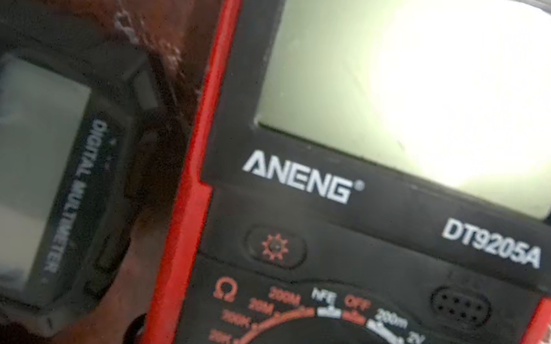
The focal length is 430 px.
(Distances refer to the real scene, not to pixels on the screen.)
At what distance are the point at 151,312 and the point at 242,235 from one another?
28mm

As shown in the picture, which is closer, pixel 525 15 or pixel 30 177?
pixel 525 15

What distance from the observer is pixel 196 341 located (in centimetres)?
9.8

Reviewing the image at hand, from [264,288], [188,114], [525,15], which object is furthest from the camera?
[188,114]

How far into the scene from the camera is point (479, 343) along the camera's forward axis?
0.09 meters

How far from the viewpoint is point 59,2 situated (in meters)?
0.12

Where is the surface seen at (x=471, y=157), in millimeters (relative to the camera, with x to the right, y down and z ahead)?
(38, -3, 82)

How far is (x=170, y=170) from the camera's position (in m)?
0.12

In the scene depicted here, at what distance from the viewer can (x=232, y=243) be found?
9.1cm

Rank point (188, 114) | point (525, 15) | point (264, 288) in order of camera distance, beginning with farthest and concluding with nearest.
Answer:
point (188, 114) → point (264, 288) → point (525, 15)

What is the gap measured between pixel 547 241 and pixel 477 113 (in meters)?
0.03

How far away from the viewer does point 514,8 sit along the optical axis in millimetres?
73

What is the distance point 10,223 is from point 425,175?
0.09m

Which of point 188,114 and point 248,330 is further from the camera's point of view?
point 188,114

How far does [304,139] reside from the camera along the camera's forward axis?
8.4 cm

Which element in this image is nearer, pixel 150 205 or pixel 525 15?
pixel 525 15

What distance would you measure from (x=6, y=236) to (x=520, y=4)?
0.11 meters

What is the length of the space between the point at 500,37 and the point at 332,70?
0.03 meters

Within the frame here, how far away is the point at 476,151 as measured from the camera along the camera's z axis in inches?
3.19

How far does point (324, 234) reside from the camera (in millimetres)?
89

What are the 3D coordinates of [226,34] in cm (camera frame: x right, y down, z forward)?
(-0.9, -2.5, 8.2)

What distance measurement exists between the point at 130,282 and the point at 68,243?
42 millimetres

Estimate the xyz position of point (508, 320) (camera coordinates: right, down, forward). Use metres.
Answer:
(0.049, 0.029, 0.091)
